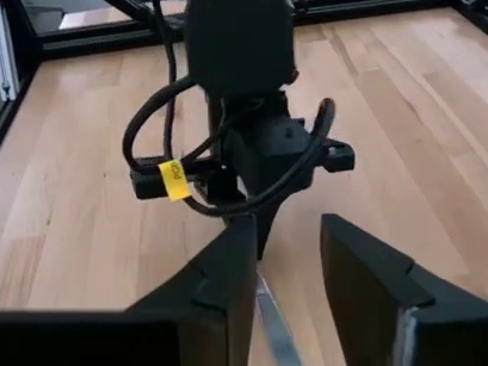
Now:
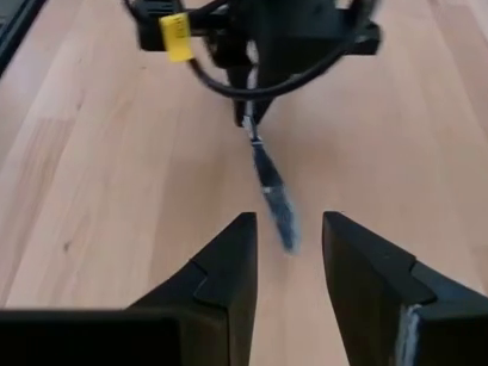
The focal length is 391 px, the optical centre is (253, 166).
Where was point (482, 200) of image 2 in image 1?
[422, 240]
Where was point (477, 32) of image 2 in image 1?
[394, 90]
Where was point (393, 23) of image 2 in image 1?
[321, 95]
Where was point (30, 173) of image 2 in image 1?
[7, 295]
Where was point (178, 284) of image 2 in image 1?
on the gripper
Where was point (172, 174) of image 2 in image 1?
[141, 270]
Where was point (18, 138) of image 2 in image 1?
out of view
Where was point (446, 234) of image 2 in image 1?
hidden
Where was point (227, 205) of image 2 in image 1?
hidden
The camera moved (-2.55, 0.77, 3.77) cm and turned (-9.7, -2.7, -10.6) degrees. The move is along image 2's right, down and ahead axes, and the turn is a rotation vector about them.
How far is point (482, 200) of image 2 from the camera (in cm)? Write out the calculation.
In image 1: (422, 240)
Lens distortion: small
With the camera's turn undone = (422, 240) rotated by (9.7, 2.7, 10.6) degrees = (429, 205)
Disparity in x = 429 − 482 = -53 px
Pixels from centre = 429 − 253 = 176 px
Depth = (focal length × move right − pixels from centre × move ahead) ÷ disparity = (391 × (-2.55) − 176 × 3.77) ÷ (-53) = (-997.05 − 663.52) ÷ (-53) = -1660.57 ÷ (-53) = 31.3 cm
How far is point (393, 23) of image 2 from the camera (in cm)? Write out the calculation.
In image 1: (321, 95)
Lens distortion: small
With the camera's turn undone = (321, 95) rotated by (9.7, 2.7, 10.6) degrees = (362, 40)
Disparity in x = 362 − 393 = -31 px
Pixels from centre = 362 − 253 = 109 px
Depth = (focal length × move right − pixels from centre × move ahead) ÷ disparity = (391 × (-2.55) − 109 × 3.77) ÷ (-31) = (-997.05 − 410.93) ÷ (-31) = -1407.98 ÷ (-31) = 45.4 cm
